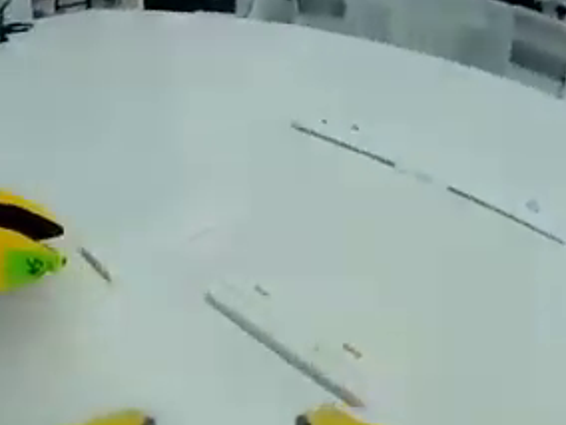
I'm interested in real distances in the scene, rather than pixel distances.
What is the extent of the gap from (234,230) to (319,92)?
339 millimetres

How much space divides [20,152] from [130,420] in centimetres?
37.4

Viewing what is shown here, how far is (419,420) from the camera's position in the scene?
172 mm

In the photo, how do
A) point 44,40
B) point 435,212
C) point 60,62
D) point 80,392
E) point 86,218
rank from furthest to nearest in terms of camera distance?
1. point 44,40
2. point 60,62
3. point 435,212
4. point 86,218
5. point 80,392

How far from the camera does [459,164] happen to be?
0.403m

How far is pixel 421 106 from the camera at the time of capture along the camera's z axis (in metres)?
0.554

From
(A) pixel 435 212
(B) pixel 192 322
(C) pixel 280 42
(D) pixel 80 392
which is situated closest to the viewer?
(D) pixel 80 392

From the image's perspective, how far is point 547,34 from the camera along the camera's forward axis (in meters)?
1.573

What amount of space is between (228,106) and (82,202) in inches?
9.54

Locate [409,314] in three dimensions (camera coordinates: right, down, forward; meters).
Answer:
(0.074, 0.058, 0.231)

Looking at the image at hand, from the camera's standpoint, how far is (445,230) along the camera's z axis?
304 mm

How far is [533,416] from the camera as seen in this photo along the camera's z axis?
0.559 ft

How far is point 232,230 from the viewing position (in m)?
0.285

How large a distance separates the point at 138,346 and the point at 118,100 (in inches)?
15.63

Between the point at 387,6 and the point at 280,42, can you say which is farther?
the point at 387,6

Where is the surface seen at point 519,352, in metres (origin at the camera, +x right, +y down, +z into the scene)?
(0.139, 0.079, 0.207)

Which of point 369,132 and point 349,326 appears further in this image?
point 369,132

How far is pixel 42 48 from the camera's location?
2.769 feet

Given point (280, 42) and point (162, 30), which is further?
point (162, 30)

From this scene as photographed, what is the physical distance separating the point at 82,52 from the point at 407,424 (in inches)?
35.12

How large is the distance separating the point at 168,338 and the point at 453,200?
25.8 cm

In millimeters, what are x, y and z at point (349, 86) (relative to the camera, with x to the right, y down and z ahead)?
(102, -184, 601)

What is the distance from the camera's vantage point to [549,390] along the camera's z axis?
18.4 cm
